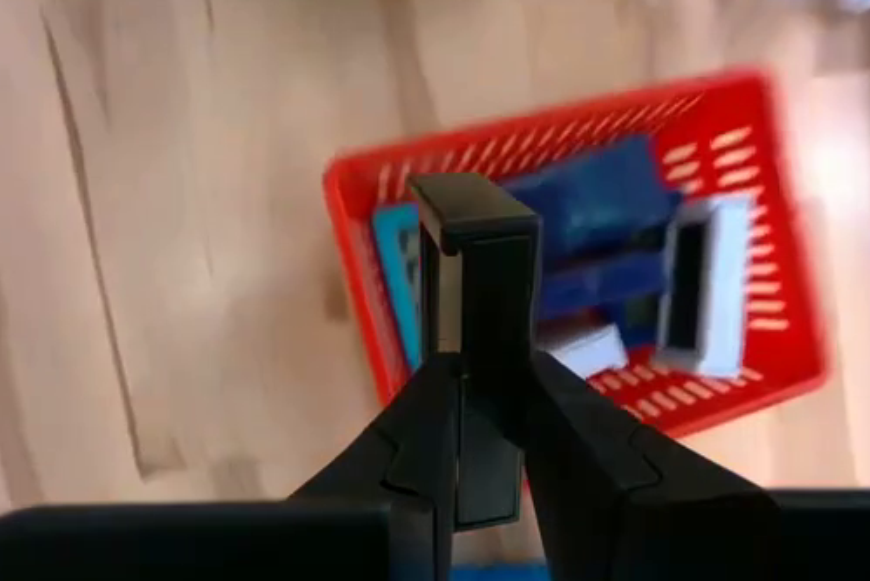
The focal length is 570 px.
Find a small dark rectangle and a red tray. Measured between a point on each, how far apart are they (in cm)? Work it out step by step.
Small dark rectangle: pixel (687, 267), depth ≈ 20.3 cm
Red tray: pixel (708, 117), depth ≈ 20.3 cm
Offset in the image plane ≈ 5.5 cm
Depth offset = 20.3 - 20.3 = 0.0 cm
Total distance = √(offset in the image plane² + depth offset²) = √(5.5² + 0.0²) = 5.5 cm
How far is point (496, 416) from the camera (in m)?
0.100
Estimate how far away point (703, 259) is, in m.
0.199
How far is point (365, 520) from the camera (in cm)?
3.5
